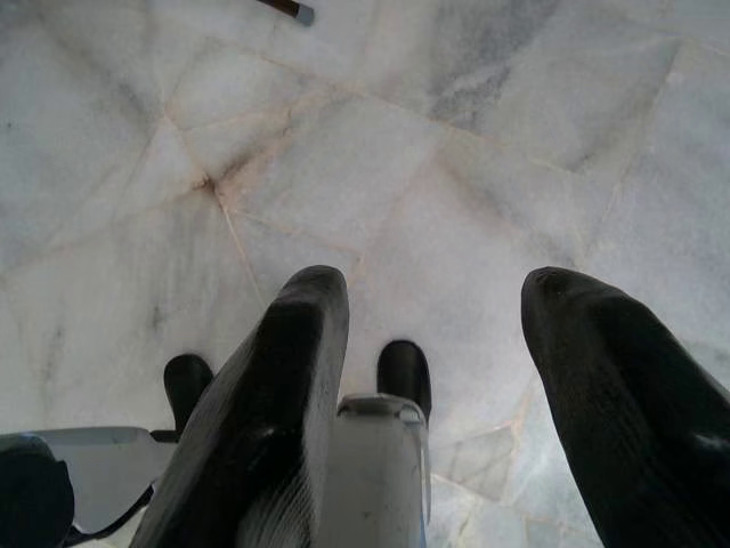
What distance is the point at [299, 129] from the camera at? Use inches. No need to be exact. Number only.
27

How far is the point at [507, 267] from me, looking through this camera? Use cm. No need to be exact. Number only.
64

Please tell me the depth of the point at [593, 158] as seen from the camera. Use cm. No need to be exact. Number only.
65

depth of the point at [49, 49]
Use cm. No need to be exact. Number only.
79

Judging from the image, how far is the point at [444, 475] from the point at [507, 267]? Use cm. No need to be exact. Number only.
30

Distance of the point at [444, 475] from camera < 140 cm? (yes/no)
Yes

